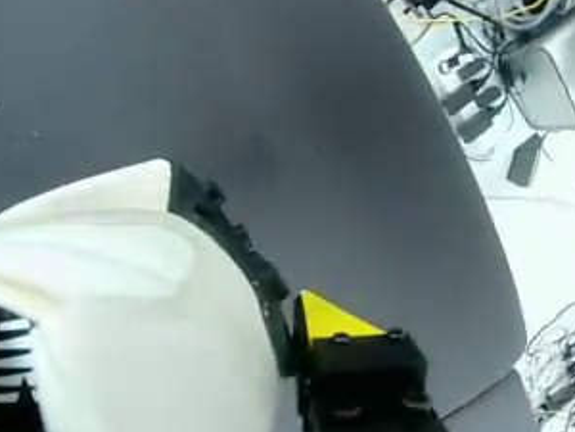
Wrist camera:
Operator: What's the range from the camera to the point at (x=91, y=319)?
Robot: 0.070 m
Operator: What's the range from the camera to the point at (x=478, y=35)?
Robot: 0.905 m
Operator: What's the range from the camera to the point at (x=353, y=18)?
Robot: 0.304 m
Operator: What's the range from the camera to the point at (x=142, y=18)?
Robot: 0.298 m
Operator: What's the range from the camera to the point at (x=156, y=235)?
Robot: 0.094 m
